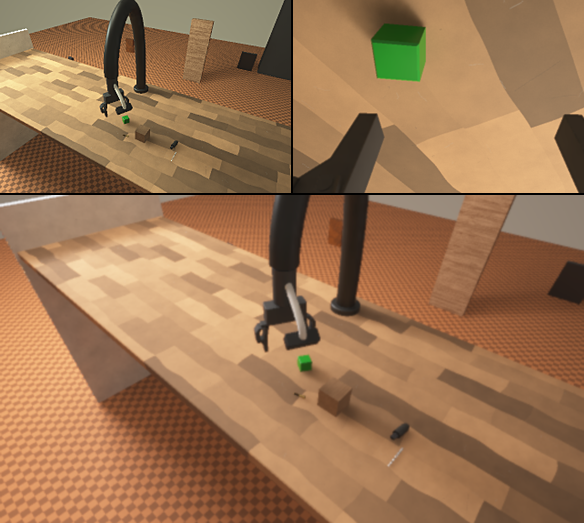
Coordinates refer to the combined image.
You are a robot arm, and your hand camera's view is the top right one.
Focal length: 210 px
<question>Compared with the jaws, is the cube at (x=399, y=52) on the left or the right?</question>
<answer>Left</answer>
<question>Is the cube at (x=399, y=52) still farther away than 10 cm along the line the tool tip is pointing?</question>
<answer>Nope</answer>
